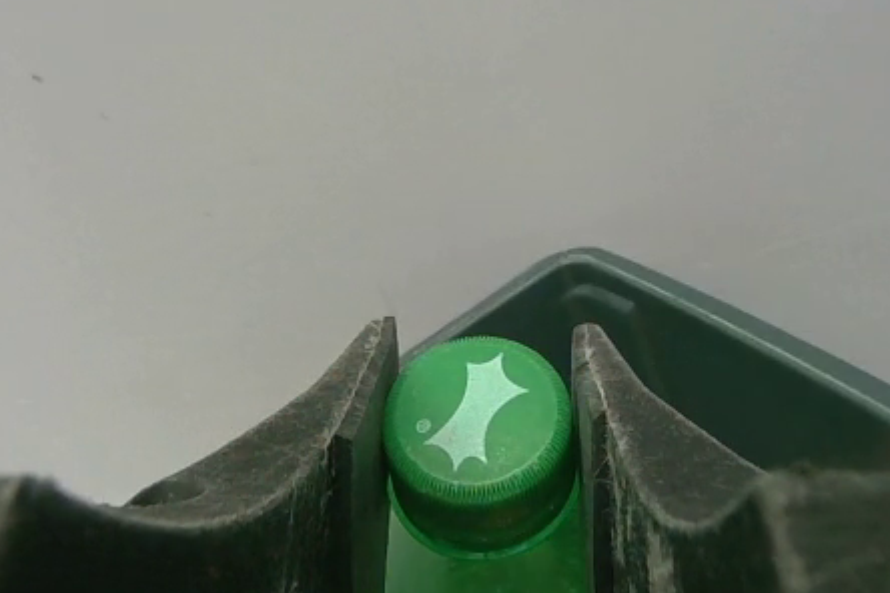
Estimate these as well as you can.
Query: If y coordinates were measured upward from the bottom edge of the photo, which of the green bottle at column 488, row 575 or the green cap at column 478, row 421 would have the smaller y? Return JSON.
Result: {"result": "the green bottle"}
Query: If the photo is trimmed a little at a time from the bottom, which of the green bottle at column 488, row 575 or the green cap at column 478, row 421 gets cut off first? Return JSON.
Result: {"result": "the green bottle"}
